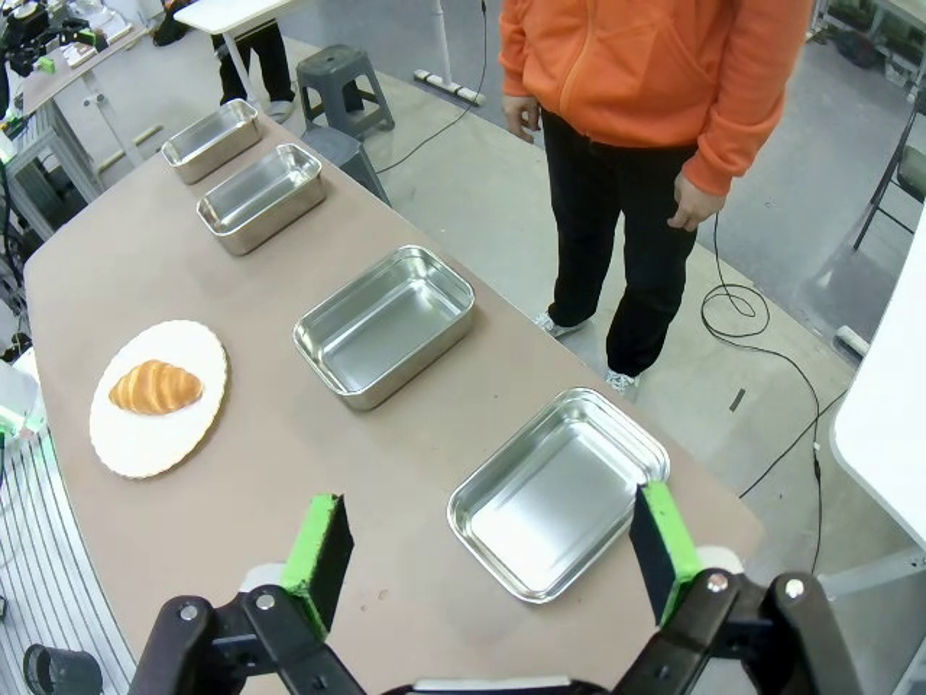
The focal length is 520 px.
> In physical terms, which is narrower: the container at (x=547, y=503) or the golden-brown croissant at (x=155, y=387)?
the golden-brown croissant
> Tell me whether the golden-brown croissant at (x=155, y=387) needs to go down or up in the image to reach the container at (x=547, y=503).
down
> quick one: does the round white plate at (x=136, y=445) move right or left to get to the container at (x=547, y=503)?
right
